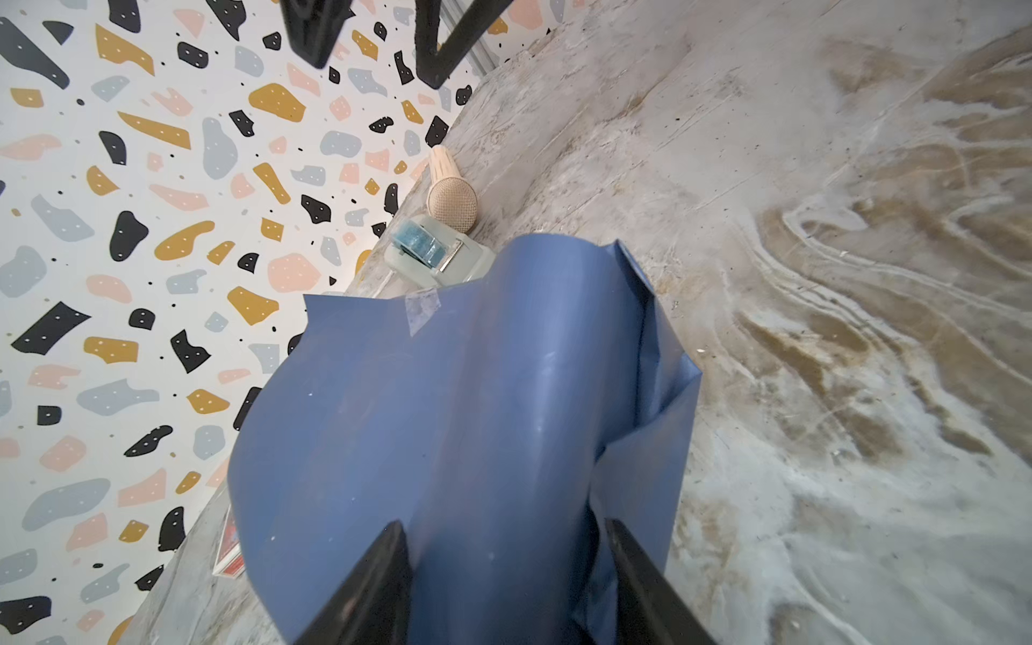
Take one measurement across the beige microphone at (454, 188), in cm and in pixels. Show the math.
Actual span ≈ 4.1 cm
Endpoints: (430, 187), (473, 190)
Span in the image = √((473 - 430)² + (190 - 187)²) = 43 px
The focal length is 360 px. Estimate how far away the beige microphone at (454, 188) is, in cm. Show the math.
Distance from the camera = focal length · actual span / span in the image = 360 · 4.1 / 43 = 34.3 cm
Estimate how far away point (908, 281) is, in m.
0.126
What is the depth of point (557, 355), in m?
0.087
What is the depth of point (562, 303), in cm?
9.2
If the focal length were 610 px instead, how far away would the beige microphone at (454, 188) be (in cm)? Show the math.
Distance from the camera = focal length · actual span / span in the image = 610 · 4.1 / 43 = 58.2 cm
